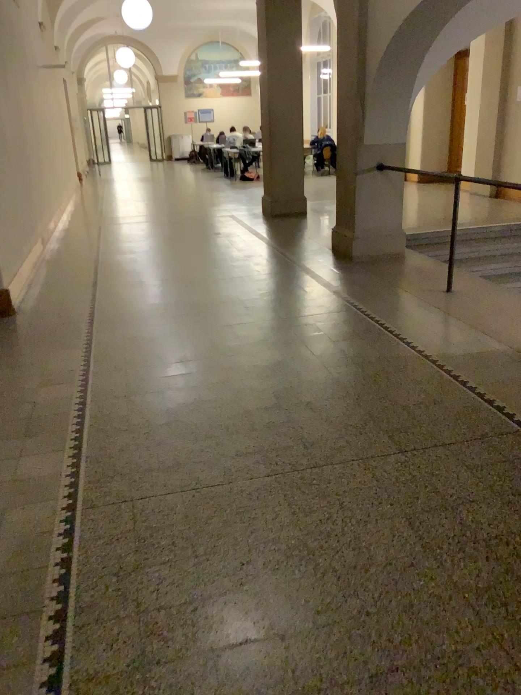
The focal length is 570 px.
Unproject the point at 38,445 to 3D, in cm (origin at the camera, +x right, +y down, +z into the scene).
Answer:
(-108, 51, 281)

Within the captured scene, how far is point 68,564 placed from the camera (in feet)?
6.58

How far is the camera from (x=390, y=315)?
4.35 meters

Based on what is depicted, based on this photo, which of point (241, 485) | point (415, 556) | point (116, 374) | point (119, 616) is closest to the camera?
point (119, 616)

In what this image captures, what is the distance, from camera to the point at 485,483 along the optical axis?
2.34 metres

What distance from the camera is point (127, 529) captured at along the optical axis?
85.5 inches

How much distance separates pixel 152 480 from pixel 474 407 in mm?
1651

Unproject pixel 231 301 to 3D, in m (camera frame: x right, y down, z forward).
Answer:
(-0.24, -0.33, 4.90)

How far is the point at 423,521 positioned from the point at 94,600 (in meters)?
1.19

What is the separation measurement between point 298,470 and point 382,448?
421mm

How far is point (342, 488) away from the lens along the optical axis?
2.36 meters

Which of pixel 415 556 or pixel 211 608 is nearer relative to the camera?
pixel 211 608

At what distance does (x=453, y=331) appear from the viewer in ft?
13.0

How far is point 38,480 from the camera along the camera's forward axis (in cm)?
252

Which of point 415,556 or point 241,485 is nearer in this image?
point 415,556

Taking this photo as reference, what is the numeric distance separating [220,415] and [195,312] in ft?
5.89

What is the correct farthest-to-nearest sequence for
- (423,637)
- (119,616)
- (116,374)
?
(116,374) > (119,616) > (423,637)

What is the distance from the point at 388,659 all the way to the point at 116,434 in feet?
5.60

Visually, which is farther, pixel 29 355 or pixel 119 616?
pixel 29 355

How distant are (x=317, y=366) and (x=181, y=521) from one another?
61.3 inches

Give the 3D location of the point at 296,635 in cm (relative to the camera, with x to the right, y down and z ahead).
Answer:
(11, 87, 169)

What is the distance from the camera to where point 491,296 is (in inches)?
182

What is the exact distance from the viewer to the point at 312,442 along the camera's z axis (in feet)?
8.87
